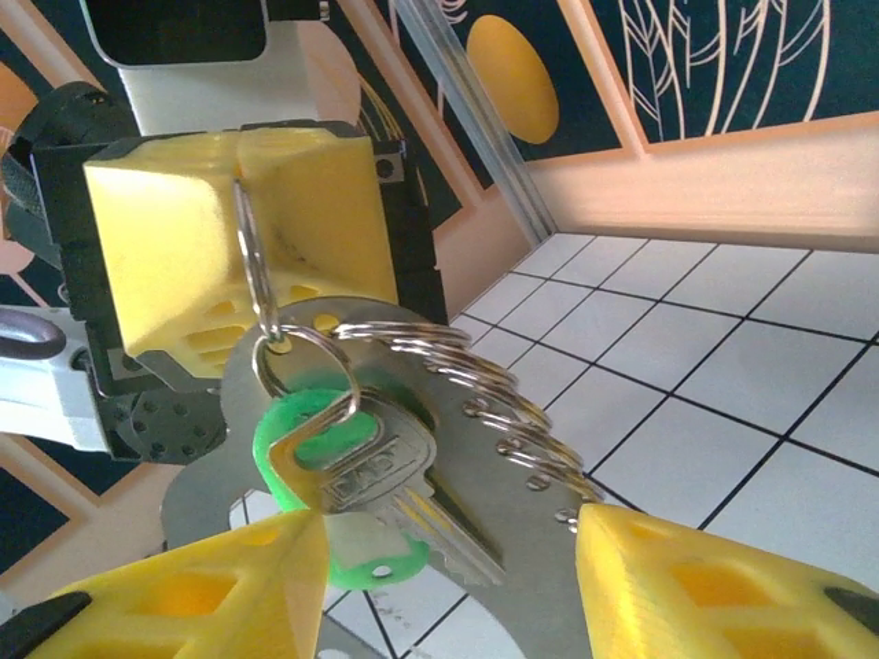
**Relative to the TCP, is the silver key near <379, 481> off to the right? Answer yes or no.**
no

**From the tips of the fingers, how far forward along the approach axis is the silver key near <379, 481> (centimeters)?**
~0.7 cm

